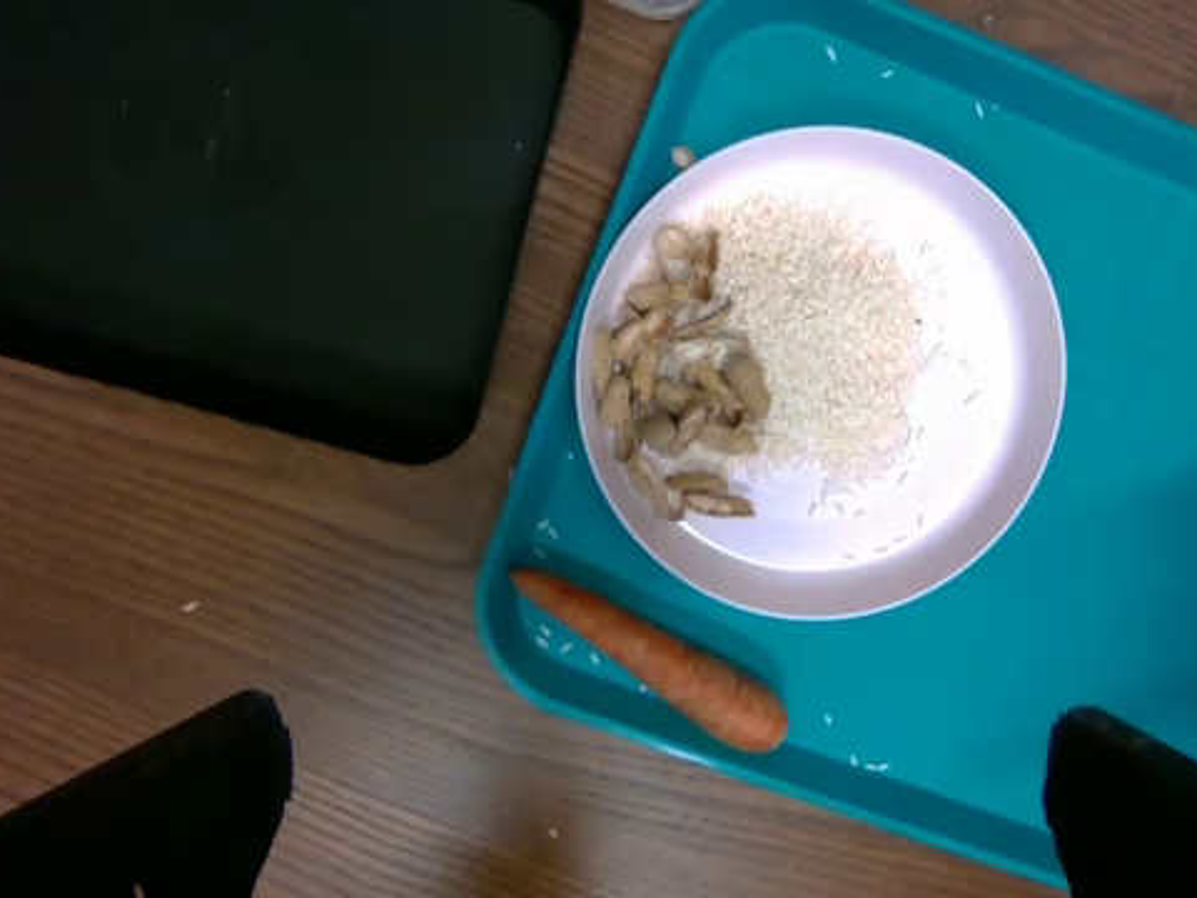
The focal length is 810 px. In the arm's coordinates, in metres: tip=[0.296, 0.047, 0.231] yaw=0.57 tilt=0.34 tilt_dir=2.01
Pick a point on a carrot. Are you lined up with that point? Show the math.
Carrot: at (657, 662)
Spot straight below the gripper: (643, 470)
Gap right in the picture: about 0.006 m
Gap up in the picture: about -0.075 m
Picture right, in the arm's axes = (cos(yaw), sin(yaw)) = (cos(0.57), sin(0.57)) = (0.842, 0.540)
Picture up, in the arm's axes = (-sin(yaw), cos(yaw)) = (-0.540, 0.842)
Move = gap right * picture right + gap up * picture up = 0.006 * (0.842, 0.540) + (-0.075) * (-0.540, 0.842) = (0.046, -0.060) m
Goal = tip + move = (0.296, 0.047) + (0.046, -0.060) = (0.342, -0.013) m
Length of the move = sqrt(0.046^2 + (-0.060)^2) = 0.076 m
Lined up (within 0.02 m)? 0.076 >= 0.02, so no
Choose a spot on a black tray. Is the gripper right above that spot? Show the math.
Black tray: at (198, 203)
Spot straight below the gripper: (643, 470)
Gap right in the picture: about -0.172 m
Gap up in the picture: about 0.103 m
Picture right, in the arm's axes = (cos(yaw), sin(yaw)) = (cos(0.57), sin(0.57)) = (0.842, 0.540)
Picture up, in the arm's axes = (-sin(yaw), cos(yaw)) = (-0.540, 0.842)
Move = gap right * picture right + gap up * picture up = -0.172 * (0.842, 0.540) + 0.103 * (-0.540, 0.842) = (-0.200, -0.006) m
Goal = tip + move = (0.296, 0.047) + (-0.200, -0.006) = (0.096, 0.041) m
Length of the move = sqrt((-0.200)^2 + (-0.006)^2) = 0.200 m
Lined up (within 0.02 m)? 0.200 >= 0.02, so no
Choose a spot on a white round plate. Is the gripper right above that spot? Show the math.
White round plate: at (973, 460)
Spot straight below the gripper: (643, 470)
Gap right in the picture: about 0.134 m
Gap up in the picture: about 0.004 m
Picture right, in the arm's axes = (cos(yaw), sin(yaw)) = (cos(0.57), sin(0.57)) = (0.842, 0.540)
Picture up, in the arm's axes = (-sin(yaw), cos(yaw)) = (-0.540, 0.842)
Move = gap right * picture right + gap up * picture up = 0.134 * (0.842, 0.540) + 0.004 * (-0.540, 0.842) = (0.111, 0.076) m
Goal = tip + move = (0.296, 0.047) + (0.111, 0.076) = (0.407, 0.123) m
Length of the move = sqrt(0.111^2 + 0.076^2) = 0.135 m
Lined up (within 0.02 m)? 0.135 >= 0.02, so no
